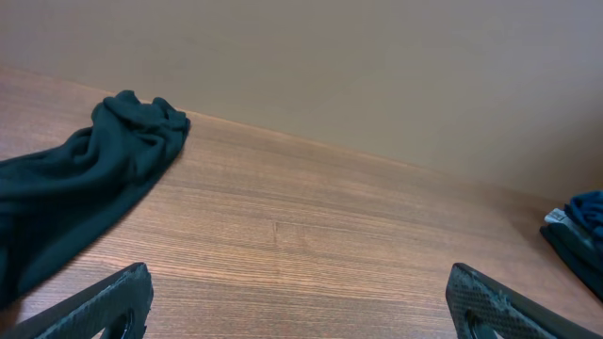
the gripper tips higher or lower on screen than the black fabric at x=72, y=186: lower
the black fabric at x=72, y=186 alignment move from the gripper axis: left by 21 centimeters, down by 6 centimeters
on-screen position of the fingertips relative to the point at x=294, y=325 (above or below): above
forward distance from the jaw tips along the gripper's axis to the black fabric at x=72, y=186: 17 centimeters
